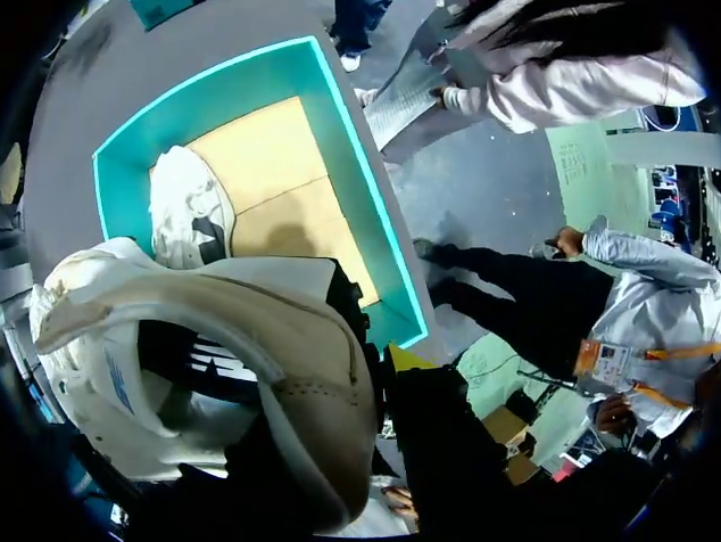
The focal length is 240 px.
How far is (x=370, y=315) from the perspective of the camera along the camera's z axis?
1.158ft

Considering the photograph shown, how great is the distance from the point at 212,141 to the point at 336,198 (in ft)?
0.713

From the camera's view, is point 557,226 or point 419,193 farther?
point 557,226

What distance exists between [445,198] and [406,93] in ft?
2.812

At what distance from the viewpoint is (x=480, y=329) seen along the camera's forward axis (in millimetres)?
1514

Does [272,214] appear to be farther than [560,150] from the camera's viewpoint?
No

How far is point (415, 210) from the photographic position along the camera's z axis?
1218 mm

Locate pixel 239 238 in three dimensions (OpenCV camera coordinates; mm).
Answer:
(-176, -45, 318)

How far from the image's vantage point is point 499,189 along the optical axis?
134.2cm

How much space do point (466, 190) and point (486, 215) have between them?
0.217 m

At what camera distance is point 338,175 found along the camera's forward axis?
0.288 metres

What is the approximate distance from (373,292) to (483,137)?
4.831 ft

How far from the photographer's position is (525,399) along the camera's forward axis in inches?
67.47

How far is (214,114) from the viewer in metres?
0.230

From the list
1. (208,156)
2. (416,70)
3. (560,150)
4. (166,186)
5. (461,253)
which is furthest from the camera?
(560,150)

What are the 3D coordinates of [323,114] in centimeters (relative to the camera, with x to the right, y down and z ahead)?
(-4.4, -18.1, 23.6)

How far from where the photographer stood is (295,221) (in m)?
0.332

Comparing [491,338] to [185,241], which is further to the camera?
[491,338]

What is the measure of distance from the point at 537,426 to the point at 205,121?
3.974 metres

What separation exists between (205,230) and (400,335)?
0.871ft

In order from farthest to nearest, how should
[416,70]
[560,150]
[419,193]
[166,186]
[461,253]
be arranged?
1. [560,150]
2. [419,193]
3. [461,253]
4. [416,70]
5. [166,186]

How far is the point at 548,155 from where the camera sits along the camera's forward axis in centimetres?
145.3

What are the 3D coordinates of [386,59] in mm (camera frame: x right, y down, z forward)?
(139, -1200, 979)
